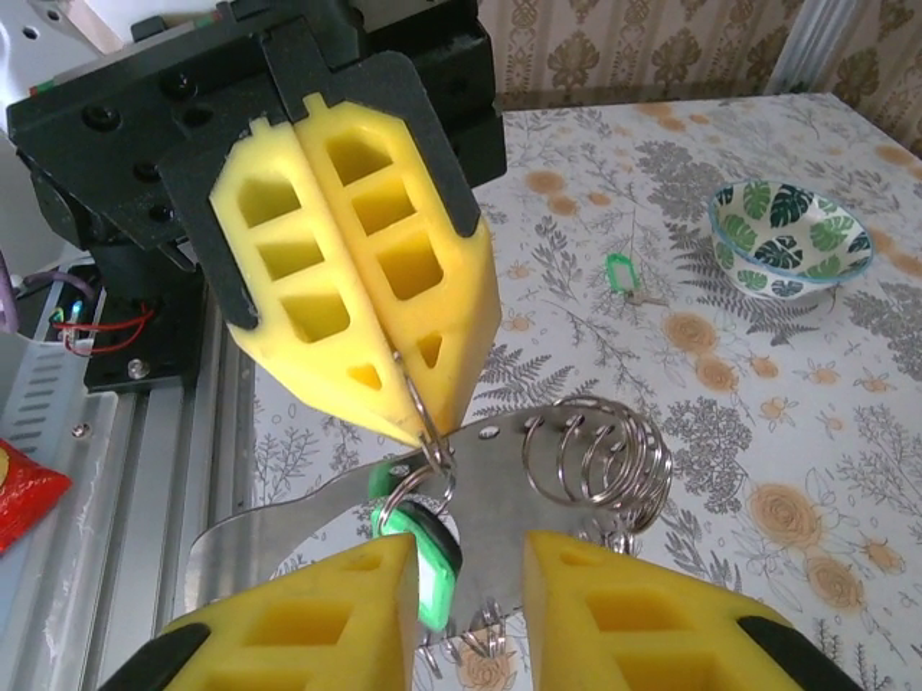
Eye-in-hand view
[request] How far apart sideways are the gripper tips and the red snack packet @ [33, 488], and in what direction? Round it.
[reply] 24 centimetres to the left, approximately.
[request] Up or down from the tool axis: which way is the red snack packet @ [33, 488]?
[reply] Shift down.
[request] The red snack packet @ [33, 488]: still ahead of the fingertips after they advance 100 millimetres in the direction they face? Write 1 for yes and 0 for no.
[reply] 1
